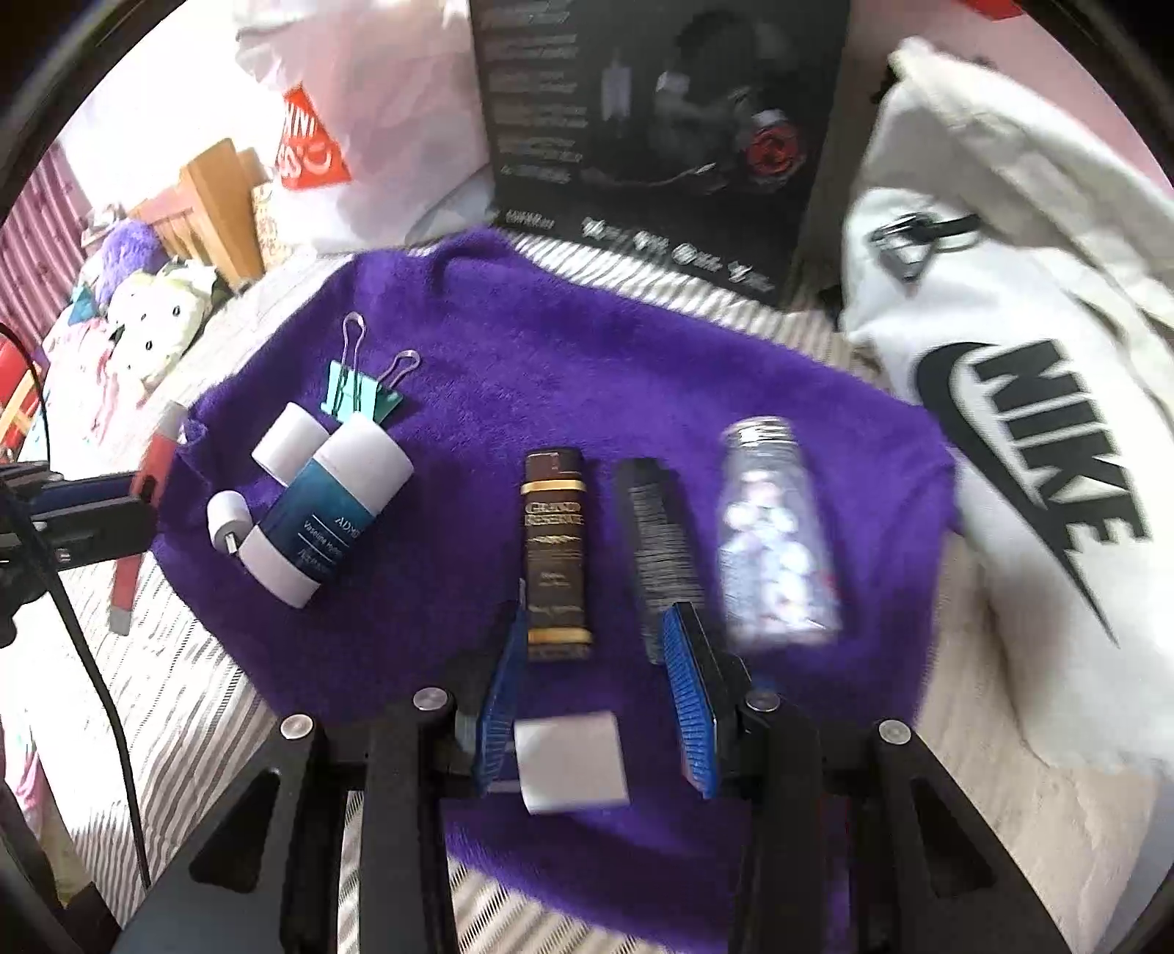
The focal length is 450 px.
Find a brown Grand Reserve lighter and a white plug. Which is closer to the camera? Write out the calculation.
Brown Grand Reserve lighter: at (556, 550), depth ≈ 15.4 cm
White plug: at (571, 759), depth ≈ 10.8 cm
Depths: 10.8 < 15.4
Closer: white plug
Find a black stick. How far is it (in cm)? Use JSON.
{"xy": [657, 544], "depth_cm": 15.3}
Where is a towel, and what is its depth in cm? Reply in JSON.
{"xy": [587, 351], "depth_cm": 20.4}
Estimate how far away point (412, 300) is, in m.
0.216
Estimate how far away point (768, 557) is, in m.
0.132
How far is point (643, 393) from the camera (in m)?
0.197
